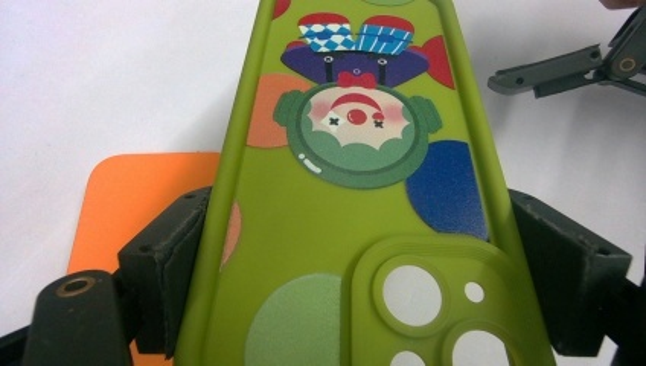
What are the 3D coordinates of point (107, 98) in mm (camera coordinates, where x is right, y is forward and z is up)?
(-131, 200, 51)

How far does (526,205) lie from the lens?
2.83 inches

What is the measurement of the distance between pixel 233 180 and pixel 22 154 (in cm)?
17.5

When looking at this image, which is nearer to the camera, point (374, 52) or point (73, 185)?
point (374, 52)

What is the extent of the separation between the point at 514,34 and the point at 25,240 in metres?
0.364

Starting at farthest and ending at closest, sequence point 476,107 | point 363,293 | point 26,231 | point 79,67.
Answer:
point 79,67 > point 26,231 > point 476,107 > point 363,293

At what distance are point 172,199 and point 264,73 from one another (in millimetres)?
99

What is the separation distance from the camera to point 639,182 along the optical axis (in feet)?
0.727

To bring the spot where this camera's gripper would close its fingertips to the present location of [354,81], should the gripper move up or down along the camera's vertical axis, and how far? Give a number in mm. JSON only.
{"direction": "up", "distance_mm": 35}

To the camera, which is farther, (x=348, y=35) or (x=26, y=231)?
(x=26, y=231)

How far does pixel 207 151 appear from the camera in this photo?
192 millimetres

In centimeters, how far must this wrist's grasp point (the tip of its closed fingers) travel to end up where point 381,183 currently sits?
3.8

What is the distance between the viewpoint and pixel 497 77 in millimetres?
148

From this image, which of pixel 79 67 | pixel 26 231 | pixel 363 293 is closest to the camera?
pixel 363 293

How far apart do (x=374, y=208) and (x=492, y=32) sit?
27.6 cm

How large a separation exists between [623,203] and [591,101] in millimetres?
87

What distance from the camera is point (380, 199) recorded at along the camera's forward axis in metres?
0.073

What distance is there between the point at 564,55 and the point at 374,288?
0.450 feet

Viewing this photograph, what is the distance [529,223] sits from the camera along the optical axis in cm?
6.9

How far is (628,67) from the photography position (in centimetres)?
12.6

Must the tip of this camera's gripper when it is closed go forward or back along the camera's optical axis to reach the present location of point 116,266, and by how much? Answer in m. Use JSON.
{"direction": "forward", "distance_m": 0.034}

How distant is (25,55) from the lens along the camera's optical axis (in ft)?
0.679

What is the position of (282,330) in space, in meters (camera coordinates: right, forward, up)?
(-0.007, 0.060, -0.027)

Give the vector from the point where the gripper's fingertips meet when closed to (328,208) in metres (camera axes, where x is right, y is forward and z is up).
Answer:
(-0.009, -0.040, 0.001)

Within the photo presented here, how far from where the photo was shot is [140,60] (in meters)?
0.216

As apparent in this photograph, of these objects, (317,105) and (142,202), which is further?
(142,202)

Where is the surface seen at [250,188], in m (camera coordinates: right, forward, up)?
(-0.016, 0.075, -0.001)
